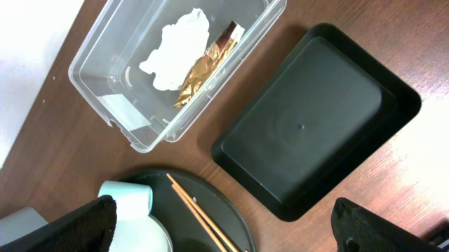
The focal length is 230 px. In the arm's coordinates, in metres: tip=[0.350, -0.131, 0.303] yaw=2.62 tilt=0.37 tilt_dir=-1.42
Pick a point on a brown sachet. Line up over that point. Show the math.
Brown sachet: pixel (206, 65)
Spot straight below the gripper: (266, 121)
Error right in the picture ~ -0.098 m
Error up in the picture ~ 0.094 m
Picture right, in the arm's axes = (cos(yaw), sin(yaw)) = (cos(2.62), sin(2.62)) = (-0.867, 0.498)
Picture up, in the arm's axes = (-sin(yaw), cos(yaw)) = (-0.498, -0.867)
Move = error right * picture right + error up * picture up = -0.098 * (-0.867, 0.498) + 0.094 * (-0.498, -0.867) = (0.038, -0.130) m
New position = tip + move = (0.350, -0.131) + (0.038, -0.130) = (0.388, -0.261) m
Distance to move = sqrt(0.038**2 + (-0.130)**2) = 0.135 m
Lined up to begin with (within 0.02 m)? 0.135 >= 0.02, so no
